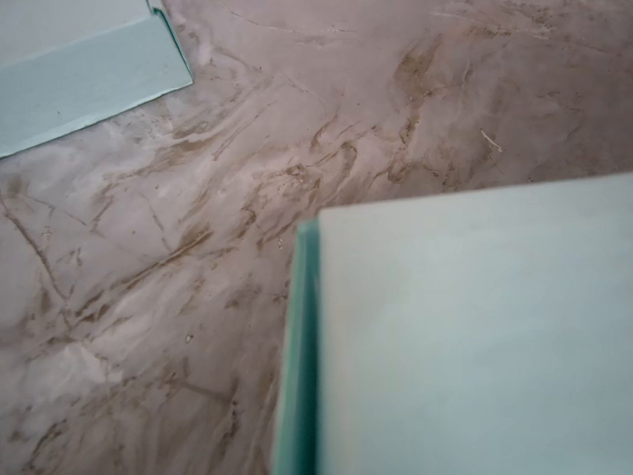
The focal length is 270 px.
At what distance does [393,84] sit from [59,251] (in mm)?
228

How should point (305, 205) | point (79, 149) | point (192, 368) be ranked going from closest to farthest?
point (192, 368)
point (305, 205)
point (79, 149)

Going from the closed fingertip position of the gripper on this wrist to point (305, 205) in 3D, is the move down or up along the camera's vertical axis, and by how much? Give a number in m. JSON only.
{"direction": "up", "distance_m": 0.072}

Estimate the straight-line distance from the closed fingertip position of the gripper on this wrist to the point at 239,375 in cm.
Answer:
5.6

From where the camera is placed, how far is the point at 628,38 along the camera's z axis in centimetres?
18.9

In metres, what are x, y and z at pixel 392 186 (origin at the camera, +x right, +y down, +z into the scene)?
(0.046, -0.028, 0.160)

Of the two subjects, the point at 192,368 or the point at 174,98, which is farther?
the point at 174,98

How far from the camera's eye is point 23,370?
0.138 meters

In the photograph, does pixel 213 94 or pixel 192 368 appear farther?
pixel 213 94

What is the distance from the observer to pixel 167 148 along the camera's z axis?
7.13 inches

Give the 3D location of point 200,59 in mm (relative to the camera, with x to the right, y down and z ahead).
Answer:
(-85, -122, 209)

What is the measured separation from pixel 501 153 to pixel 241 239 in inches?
6.54

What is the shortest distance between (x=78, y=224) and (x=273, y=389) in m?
0.146

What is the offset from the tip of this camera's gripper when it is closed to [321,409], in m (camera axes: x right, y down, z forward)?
(-0.003, -0.009, -0.016)

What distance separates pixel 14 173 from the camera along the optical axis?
0.182 metres

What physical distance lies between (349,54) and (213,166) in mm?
125

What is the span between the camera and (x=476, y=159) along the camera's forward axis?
0.162m

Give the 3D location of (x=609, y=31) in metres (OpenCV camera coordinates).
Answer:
(0.217, -0.142, 0.193)

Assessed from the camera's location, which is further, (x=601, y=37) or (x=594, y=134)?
(x=601, y=37)

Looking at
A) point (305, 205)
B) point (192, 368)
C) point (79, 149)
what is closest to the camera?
point (192, 368)

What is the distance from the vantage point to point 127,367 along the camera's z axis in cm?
13.5

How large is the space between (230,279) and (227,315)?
1.8cm

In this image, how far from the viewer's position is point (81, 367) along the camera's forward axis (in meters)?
0.137

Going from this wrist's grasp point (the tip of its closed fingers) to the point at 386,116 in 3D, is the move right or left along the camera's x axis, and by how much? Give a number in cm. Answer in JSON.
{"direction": "right", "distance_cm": 4.2}

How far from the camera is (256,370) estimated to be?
129mm

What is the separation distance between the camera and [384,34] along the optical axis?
207 millimetres

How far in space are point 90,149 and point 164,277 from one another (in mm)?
104
